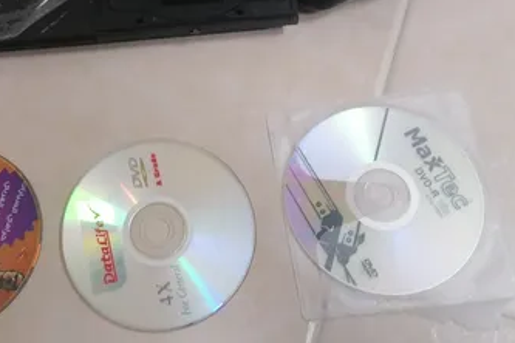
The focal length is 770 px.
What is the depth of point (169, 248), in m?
0.471
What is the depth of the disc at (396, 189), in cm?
47.3
